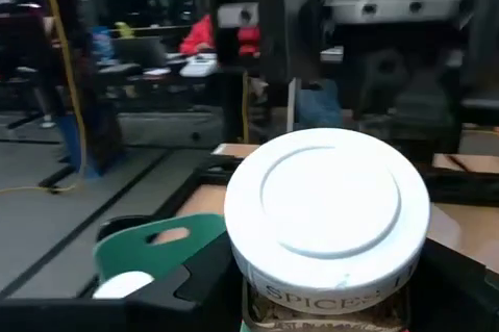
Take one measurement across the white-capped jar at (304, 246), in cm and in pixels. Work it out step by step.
Actual span ≈ 3.8 cm
Edges: (232, 246), (422, 246)
Apparent span = 422 - 232 = 190 px
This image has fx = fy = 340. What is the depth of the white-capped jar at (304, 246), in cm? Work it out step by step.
Distance = focal length · actual span / apparent span = 340 · 3.8 / 190 = 6.8 cm
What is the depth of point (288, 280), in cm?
6.4
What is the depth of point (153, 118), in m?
3.510
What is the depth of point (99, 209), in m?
2.091
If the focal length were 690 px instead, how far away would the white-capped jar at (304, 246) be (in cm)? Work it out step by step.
Distance = focal length · actual span / apparent span = 690 · 3.8 / 190 = 13.8 cm
